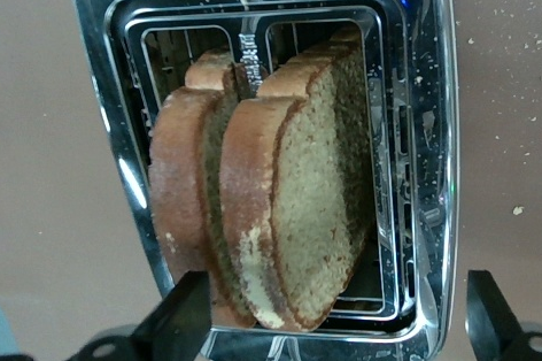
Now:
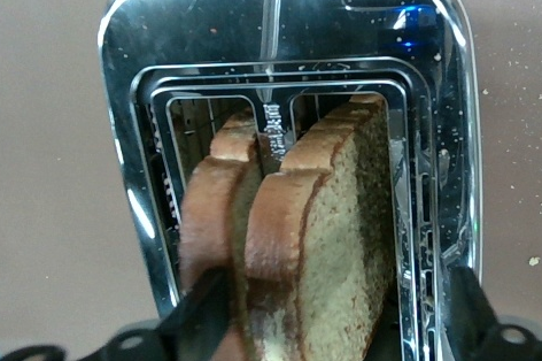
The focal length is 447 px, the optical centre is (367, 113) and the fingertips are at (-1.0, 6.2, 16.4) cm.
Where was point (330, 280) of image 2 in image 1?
[307, 207]
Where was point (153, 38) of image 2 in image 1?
out of view
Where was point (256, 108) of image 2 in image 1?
[232, 39]
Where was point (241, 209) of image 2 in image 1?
[215, 137]
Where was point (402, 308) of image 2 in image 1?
[381, 239]
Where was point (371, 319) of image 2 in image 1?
[352, 253]
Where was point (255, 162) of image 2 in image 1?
[231, 93]
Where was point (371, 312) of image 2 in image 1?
[352, 247]
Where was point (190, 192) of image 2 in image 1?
[161, 117]
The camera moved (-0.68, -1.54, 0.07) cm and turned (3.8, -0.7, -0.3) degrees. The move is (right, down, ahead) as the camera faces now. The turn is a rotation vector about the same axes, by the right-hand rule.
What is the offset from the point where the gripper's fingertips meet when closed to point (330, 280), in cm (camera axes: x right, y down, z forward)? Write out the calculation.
Same point in image 1: (307, 207)
Lens distortion: small
Without the rotation = (307, 207) rotated by (-3.8, 0.7, 0.3) degrees = (311, 238)
Shift in y = 238 - 280 = -42 px
Pixels from centre = 238 - 113 = 125 px
Depth = (focal length · move down - pixels from centre · move ahead) / shift = (447 · (-1.54) - 125 · 0.07) / (-42) = (-688.38 - 8.75) / (-42) = -697.13 / (-42) = 16.6 cm
Right of the camera = (x - centre x) · depth / focal length = (330 - 367) · 16.6 / 447 = -1.4 cm
Down from the camera = (y - centre y) · depth / focal length = (280 - 113) · 16.6 / 447 = 6.2 cm
From the fingertips = (right, down, depth) - fingertips = (-1.4, 6.2, 16.6) - (-1.0, 6.2, 16.4) = (-0.4, 0.0, 0.2) cm
Between the fingers? yes
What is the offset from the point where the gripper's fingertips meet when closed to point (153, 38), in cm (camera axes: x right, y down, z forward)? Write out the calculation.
Same point in image 1: out of view, so can't triangulate
Estimated depth ≈ 16.7 cm
Right of the camera = (x - centre x) · depth / focal length = (153 - 367) · 16.7 / 447 = -8.0 cm
Down from the camera = (y - centre y) · depth / focal length = (38 - 113) · 16.7 / 447 = -2.8 cm
From the fingertips = (right, down, depth) - fingertips = (-8.0, -2.8, 16.7) - (-1.0, 6.2, 16.4) = (-7.0, -9.0, 0.3) cm
Between the fingers? no
